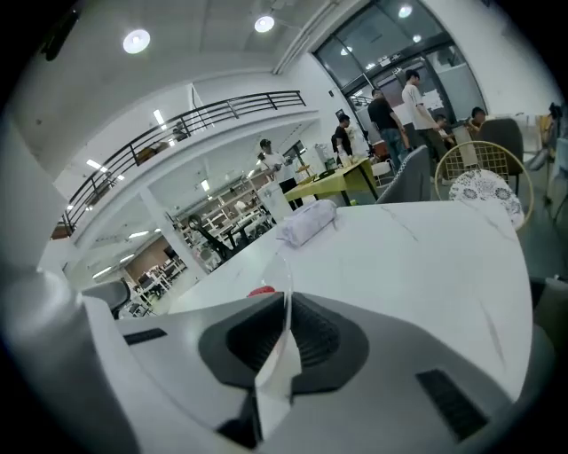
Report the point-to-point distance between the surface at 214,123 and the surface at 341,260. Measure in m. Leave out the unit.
4.19
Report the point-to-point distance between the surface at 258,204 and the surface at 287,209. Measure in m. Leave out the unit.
3.00
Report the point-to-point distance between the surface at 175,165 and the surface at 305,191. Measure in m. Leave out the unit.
2.80
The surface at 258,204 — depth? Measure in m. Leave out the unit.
3.41
